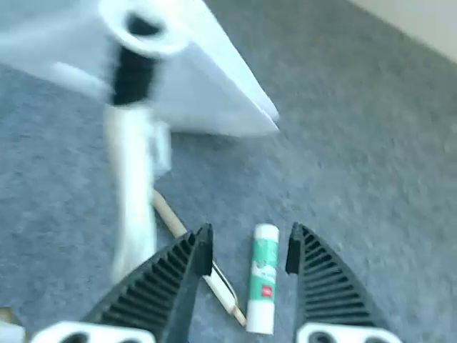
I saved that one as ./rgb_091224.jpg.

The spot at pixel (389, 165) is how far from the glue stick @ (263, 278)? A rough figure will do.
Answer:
172 millimetres.
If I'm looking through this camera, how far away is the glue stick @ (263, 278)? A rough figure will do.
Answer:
241 millimetres.
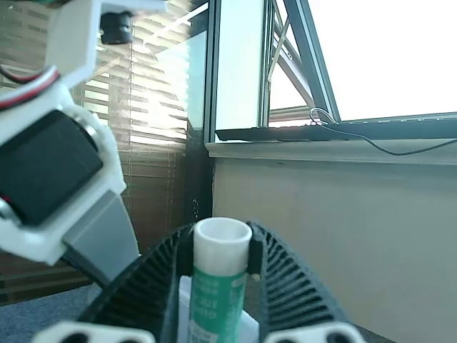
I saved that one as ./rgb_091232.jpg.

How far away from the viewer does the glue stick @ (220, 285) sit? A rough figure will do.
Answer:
111 millimetres.
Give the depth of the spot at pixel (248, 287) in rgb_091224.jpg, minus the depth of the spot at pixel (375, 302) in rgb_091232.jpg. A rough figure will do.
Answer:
-190 millimetres.
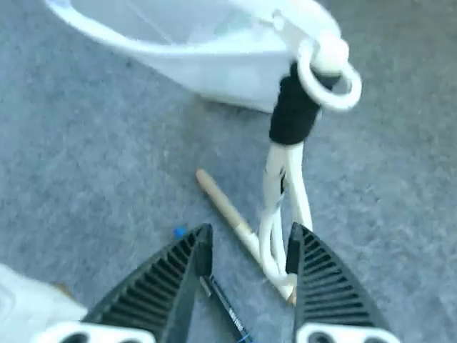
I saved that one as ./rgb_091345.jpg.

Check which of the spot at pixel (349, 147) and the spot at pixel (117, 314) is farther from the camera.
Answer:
The spot at pixel (349, 147).
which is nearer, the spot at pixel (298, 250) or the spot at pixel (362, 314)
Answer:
The spot at pixel (362, 314).
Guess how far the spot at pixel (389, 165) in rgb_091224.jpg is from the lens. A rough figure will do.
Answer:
316 millimetres.
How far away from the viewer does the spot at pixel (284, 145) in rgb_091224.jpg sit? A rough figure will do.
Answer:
324 millimetres.
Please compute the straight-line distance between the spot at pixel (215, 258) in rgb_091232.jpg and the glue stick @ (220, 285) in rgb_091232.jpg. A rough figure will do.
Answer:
10 millimetres.
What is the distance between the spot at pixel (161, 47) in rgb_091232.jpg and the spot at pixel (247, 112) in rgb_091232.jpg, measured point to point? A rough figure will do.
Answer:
229 millimetres.
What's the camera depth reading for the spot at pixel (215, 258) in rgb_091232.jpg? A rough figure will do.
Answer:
109 millimetres.
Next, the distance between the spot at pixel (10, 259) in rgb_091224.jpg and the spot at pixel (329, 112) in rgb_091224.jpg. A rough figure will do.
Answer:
327 millimetres.
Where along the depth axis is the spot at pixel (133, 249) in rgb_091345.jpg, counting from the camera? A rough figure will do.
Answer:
255 millimetres.
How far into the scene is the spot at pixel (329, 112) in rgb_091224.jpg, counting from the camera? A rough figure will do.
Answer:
348 millimetres.
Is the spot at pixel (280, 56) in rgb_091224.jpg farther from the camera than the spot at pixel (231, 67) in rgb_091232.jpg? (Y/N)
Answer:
N.
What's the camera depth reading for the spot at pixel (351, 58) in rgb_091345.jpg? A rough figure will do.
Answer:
347 millimetres.
